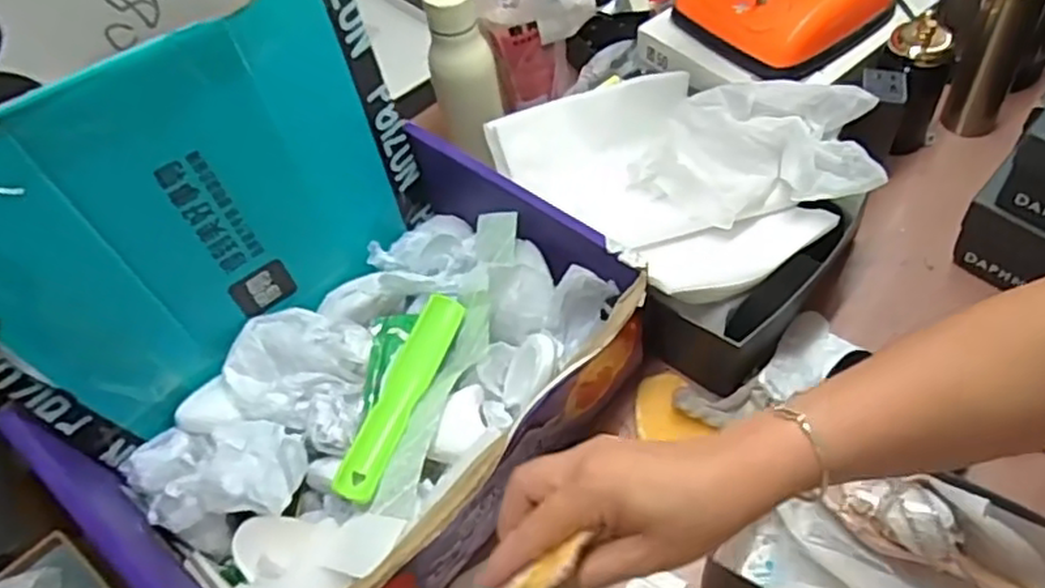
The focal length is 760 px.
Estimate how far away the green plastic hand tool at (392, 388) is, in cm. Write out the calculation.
Edge pixels: (449, 296), (343, 499)
Physical size across the view ≈ 19.1 cm
Size in pixels = √((449 − 343)² + (499 − 296)²) = 229 px
Depth = focal length × physical size / size in pixels = 760 × 19.1 / 229 = 63.4 cm
